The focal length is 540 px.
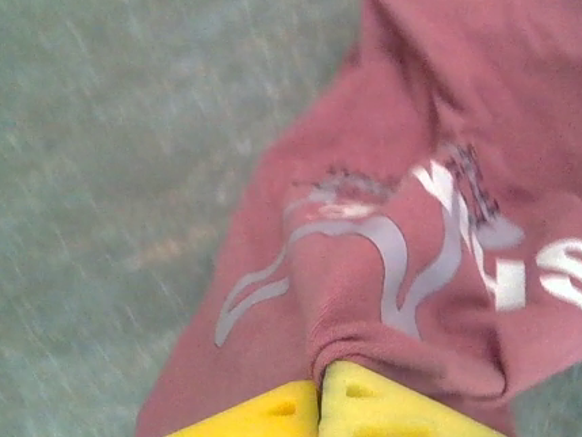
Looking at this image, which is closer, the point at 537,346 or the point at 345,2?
the point at 537,346

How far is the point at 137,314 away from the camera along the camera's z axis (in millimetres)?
295

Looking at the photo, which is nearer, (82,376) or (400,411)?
(400,411)

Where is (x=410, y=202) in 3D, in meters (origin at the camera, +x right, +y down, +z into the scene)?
(0.036, -0.005, 0.159)

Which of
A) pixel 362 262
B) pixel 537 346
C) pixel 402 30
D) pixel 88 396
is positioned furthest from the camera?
pixel 402 30

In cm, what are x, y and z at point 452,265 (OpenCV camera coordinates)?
(4.9, 1.4, 16.0)

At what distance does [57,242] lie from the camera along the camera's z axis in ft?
1.02

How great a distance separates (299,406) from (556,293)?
0.13 m

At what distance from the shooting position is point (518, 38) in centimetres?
30.7

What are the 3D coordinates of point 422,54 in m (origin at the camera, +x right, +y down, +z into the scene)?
(0.079, -0.098, 0.313)

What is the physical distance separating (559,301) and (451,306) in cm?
4.2

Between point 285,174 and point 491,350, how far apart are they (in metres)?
0.18

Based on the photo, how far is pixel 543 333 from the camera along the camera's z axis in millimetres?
163

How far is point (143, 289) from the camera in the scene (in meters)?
0.30

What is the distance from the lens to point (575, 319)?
0.17 metres

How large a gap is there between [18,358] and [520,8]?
344mm

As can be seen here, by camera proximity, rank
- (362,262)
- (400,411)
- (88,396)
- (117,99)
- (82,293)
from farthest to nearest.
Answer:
(117,99), (82,293), (88,396), (362,262), (400,411)

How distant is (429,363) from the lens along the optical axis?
124 mm

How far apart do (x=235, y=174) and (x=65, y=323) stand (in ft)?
0.41

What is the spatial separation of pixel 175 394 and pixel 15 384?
0.279ft

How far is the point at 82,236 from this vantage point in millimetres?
313

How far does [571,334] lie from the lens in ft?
0.55
